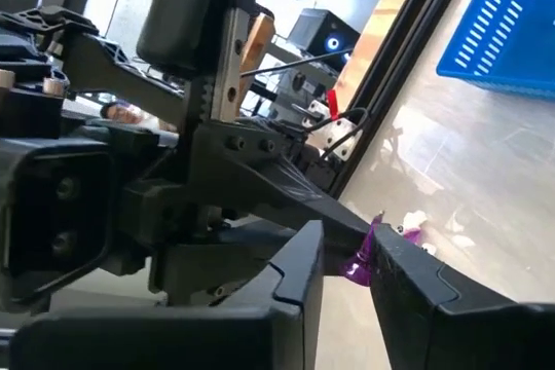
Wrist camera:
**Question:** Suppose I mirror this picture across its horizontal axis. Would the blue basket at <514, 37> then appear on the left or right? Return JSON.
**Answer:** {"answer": "right"}

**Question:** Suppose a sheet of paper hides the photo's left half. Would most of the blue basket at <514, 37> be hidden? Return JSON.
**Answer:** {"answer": "no"}

